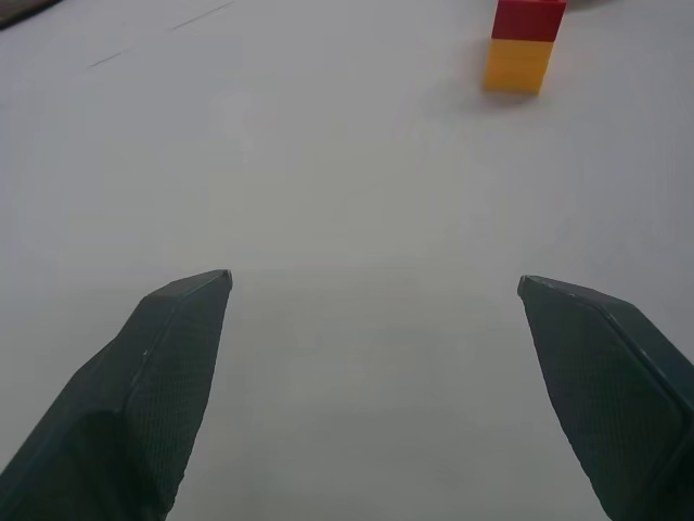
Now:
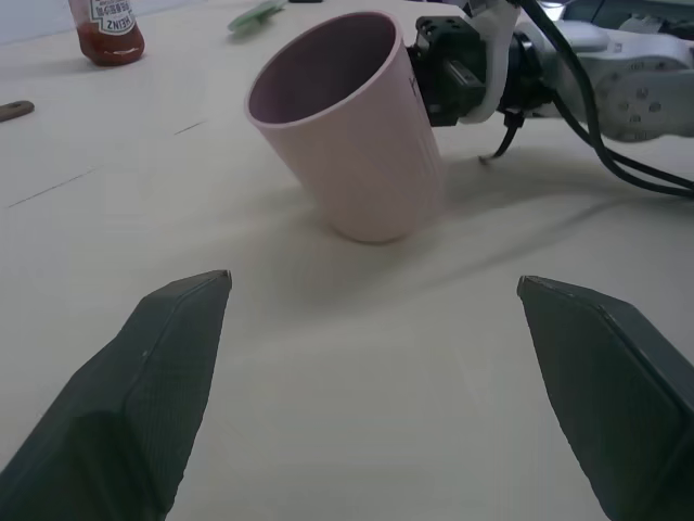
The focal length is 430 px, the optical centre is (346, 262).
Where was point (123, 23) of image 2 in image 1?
out of view
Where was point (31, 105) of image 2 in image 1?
out of view
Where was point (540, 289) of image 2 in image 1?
on the gripper
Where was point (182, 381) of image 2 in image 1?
on the gripper
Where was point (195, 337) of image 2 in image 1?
on the gripper
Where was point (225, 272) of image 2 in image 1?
on the gripper
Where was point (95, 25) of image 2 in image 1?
out of view
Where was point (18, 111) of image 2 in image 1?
out of view
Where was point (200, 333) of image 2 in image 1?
on the gripper
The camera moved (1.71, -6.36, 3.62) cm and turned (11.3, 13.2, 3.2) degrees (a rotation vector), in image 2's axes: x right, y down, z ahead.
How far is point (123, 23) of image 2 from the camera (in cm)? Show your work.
In image 1: out of view, so can't triangulate
Depth by eye: about 48.9 cm
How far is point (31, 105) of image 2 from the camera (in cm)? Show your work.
In image 1: out of view, so can't triangulate
Depth by eye: about 45.4 cm
